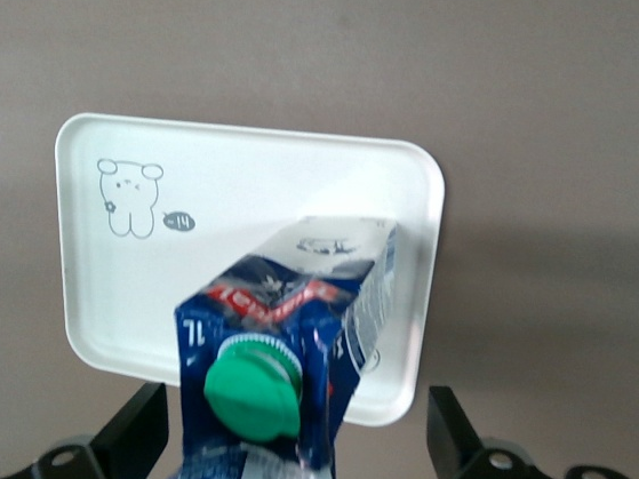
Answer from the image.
How much distance separates the camera from the milk at <294, 326>? Tell me briefly.
Answer:
The camera is 0.151 m from the milk at <294, 326>.
which one is more distant the spot at <238, 90> or the spot at <175, 454>
Tell me briefly.
Answer:
The spot at <175, 454> is more distant.
In the actual world, the spot at <175, 454> is how far from the milk at <294, 326>? Tell me briefly.
Answer:
I get 0.337 m.
